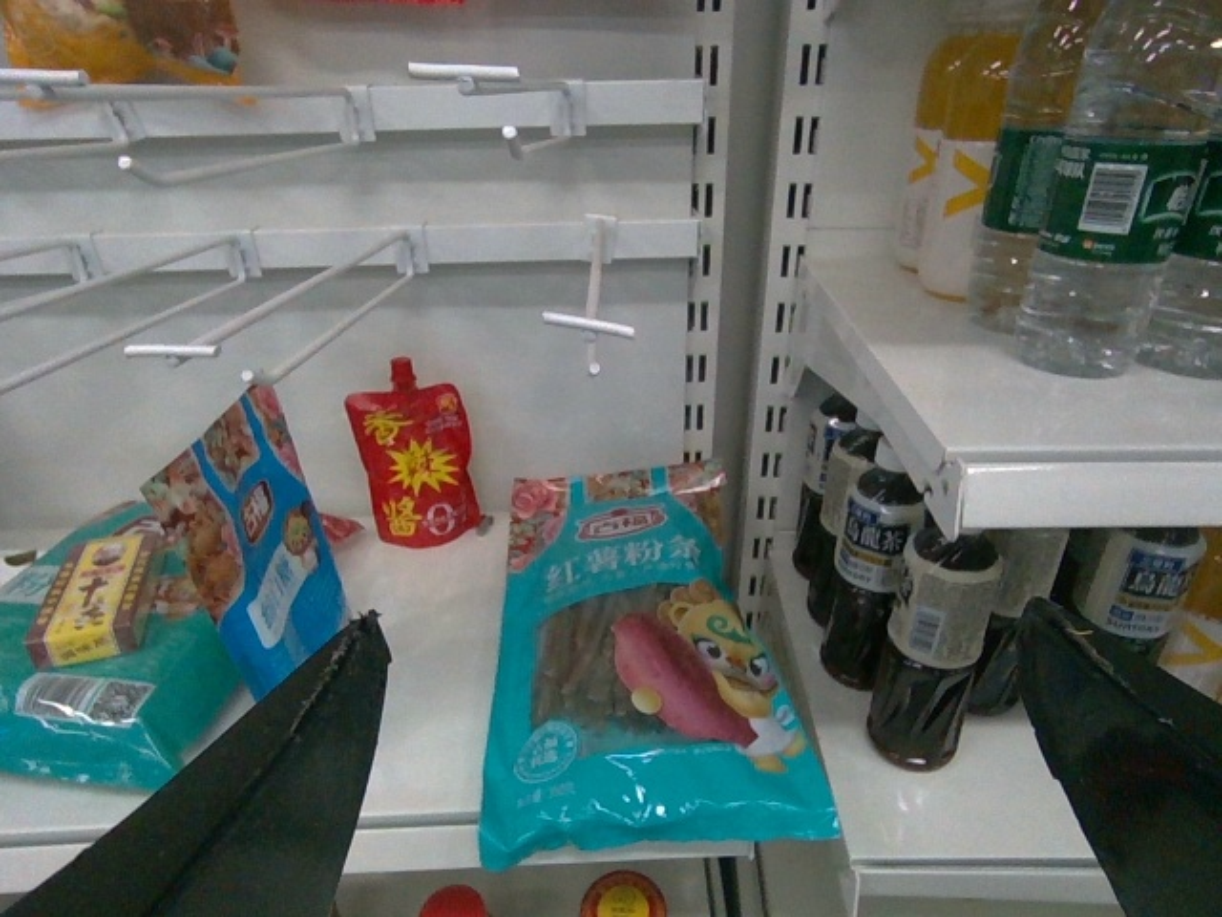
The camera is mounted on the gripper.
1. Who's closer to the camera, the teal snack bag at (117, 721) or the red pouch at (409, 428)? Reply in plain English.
The closer one is the teal snack bag.
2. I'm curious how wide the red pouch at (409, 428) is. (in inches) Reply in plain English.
Somewhere near 3.7 in.
